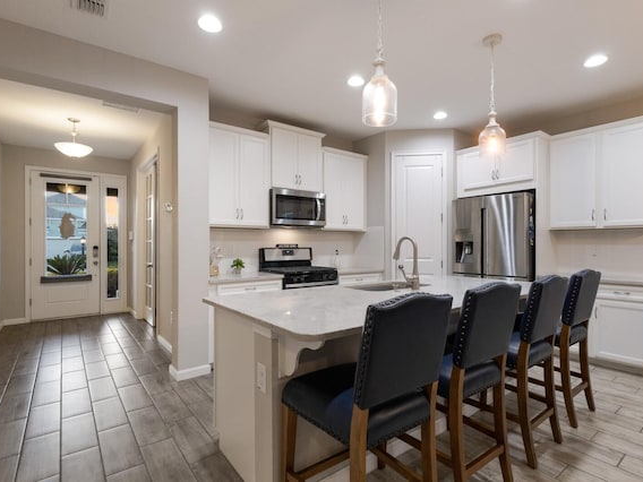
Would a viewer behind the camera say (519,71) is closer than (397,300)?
No

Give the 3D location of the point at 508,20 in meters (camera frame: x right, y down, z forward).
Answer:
(1.29, -1.52, 2.36)

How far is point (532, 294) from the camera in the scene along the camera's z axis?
1.88m

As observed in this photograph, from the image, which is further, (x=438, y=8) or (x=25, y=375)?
(x=25, y=375)

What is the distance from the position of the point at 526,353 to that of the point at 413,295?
114 cm

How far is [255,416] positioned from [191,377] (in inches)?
69.8

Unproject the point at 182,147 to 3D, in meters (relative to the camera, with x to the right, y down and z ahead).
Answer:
(-1.23, -0.83, 3.16)

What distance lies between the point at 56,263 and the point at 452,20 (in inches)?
246

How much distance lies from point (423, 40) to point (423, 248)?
8.53ft

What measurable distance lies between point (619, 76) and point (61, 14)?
4495 mm

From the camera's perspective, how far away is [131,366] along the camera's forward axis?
3477 mm

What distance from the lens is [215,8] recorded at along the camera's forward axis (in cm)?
232

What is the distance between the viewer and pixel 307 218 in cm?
439

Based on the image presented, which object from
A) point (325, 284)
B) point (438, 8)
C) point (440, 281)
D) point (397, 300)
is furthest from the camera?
point (325, 284)

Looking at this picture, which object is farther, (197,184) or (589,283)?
(197,184)

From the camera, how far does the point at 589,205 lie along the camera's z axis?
3.60 m

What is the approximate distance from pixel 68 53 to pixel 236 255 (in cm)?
238

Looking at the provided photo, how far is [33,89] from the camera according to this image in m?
3.39

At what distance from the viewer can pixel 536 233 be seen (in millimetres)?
3793

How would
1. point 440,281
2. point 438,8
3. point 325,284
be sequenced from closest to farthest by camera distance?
1. point 438,8
2. point 440,281
3. point 325,284

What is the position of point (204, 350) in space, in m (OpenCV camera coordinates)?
(-1.07, 1.00, 3.25)

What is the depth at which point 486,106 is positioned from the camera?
152 inches

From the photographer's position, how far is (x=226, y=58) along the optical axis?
294cm
